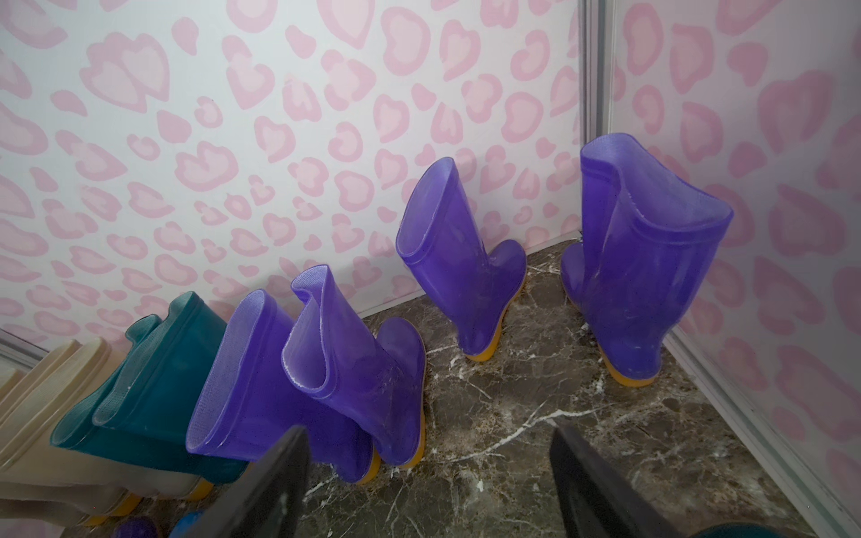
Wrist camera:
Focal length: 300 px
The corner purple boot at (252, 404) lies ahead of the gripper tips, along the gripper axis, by 13 centimeters.
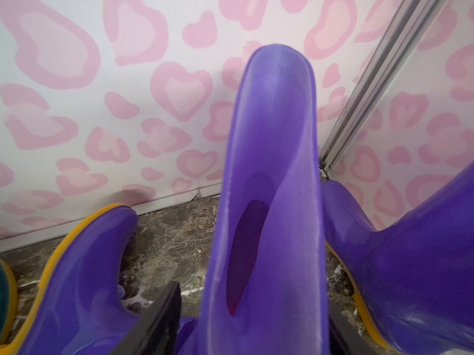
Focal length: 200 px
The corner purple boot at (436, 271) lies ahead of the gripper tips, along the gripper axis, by 6 centimeters.
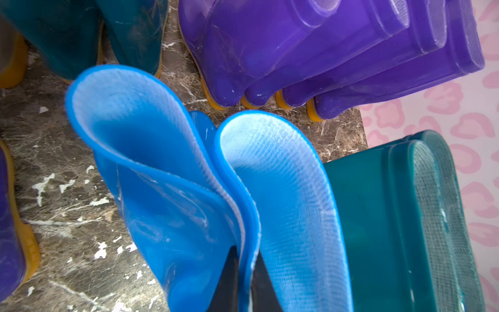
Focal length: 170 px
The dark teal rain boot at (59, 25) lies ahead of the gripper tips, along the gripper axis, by 17 centimeters.
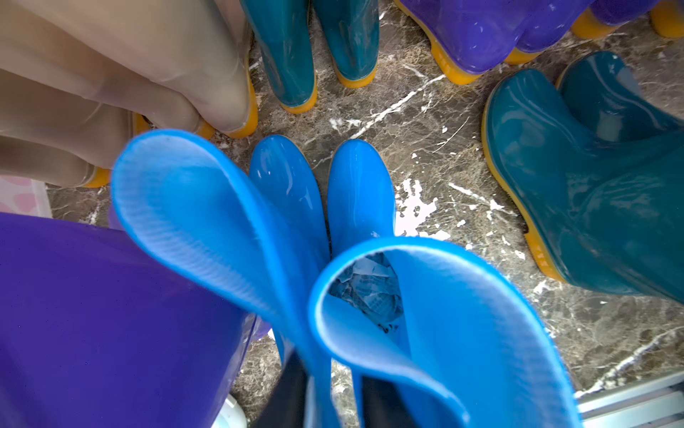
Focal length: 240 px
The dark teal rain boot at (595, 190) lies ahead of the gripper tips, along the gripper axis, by 15 centimeters.
